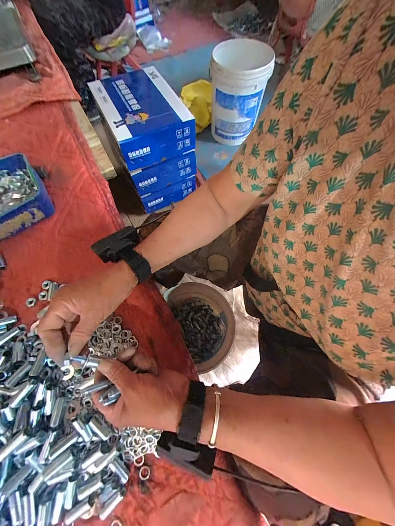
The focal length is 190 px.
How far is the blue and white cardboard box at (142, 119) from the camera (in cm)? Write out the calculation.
Edge pixels: (125, 72), (166, 160)
Real size: about 39.4 cm
Size in the image = sqrt((166 - 125)^2 + (160 - 72)^2) = 97 px
Distance = focal length * real size / size in the image = 190 * 39.4 / 97 = 77.2 cm
